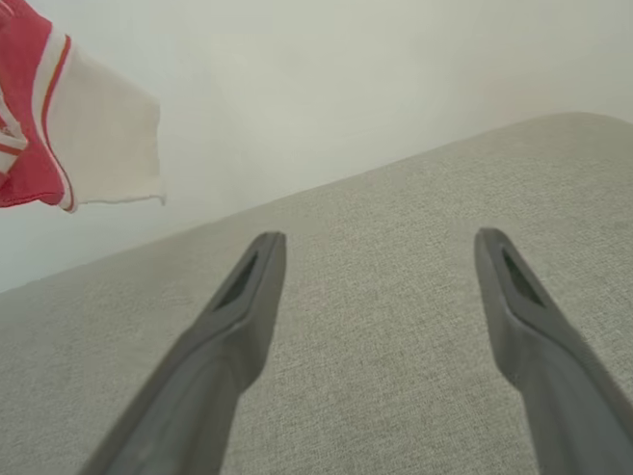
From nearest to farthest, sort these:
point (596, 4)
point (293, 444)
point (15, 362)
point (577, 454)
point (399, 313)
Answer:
point (577, 454) → point (293, 444) → point (399, 313) → point (15, 362) → point (596, 4)

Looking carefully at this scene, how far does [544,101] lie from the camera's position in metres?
0.580

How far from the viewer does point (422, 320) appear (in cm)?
25.7

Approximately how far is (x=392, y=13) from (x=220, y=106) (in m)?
0.230

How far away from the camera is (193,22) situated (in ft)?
1.714

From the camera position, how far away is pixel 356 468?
206 millimetres

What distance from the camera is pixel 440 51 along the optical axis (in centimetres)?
54.6

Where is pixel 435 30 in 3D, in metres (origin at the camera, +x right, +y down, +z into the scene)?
(0.141, -0.249, 0.534)

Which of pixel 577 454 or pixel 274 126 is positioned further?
pixel 274 126

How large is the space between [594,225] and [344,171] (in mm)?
374

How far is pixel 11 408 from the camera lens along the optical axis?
311 millimetres

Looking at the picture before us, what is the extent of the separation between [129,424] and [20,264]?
2.183 ft

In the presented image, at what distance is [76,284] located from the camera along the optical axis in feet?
1.430

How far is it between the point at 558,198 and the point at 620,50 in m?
0.403

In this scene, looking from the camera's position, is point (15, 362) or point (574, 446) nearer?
point (574, 446)

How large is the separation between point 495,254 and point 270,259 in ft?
0.153

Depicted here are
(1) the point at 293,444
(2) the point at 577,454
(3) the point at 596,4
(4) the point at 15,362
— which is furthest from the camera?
(3) the point at 596,4

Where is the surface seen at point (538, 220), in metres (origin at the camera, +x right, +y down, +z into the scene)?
(0.148, -0.011, 0.298)

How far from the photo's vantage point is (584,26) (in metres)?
0.536

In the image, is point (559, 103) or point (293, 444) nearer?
point (293, 444)

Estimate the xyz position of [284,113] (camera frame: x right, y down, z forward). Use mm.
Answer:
(-37, -150, 574)

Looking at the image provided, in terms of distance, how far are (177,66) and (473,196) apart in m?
0.373

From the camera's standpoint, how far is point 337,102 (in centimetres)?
57.1
